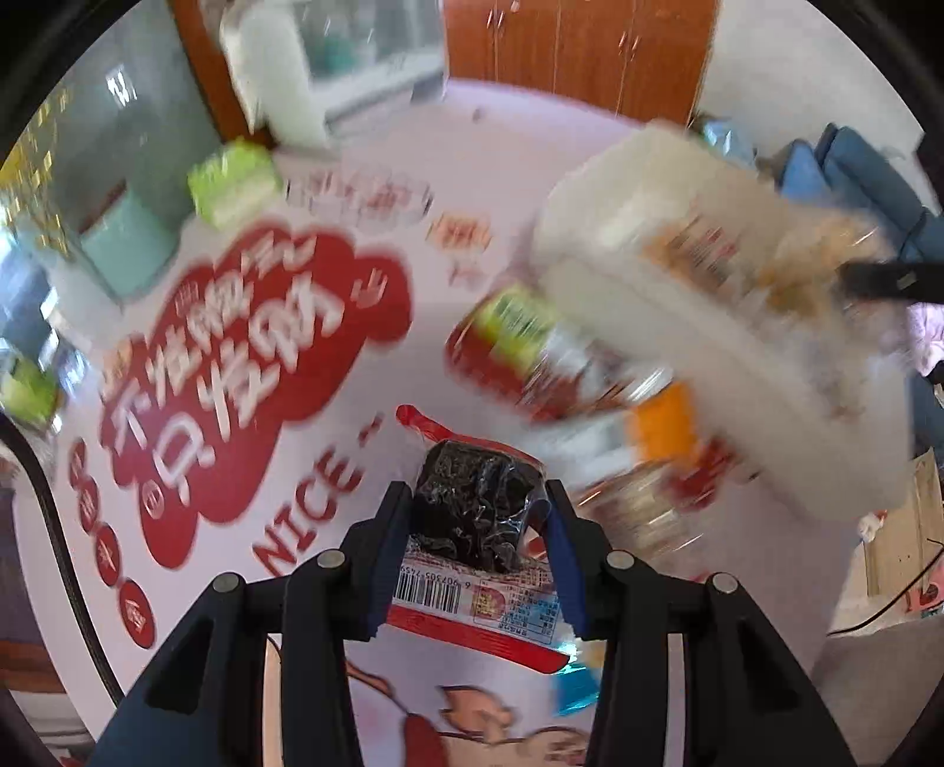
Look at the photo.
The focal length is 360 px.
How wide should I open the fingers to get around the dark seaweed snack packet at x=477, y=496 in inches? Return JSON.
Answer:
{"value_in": 1.5}
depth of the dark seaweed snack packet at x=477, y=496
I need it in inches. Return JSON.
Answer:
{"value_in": 4.5}
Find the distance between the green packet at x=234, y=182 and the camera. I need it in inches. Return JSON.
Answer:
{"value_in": 11.7}
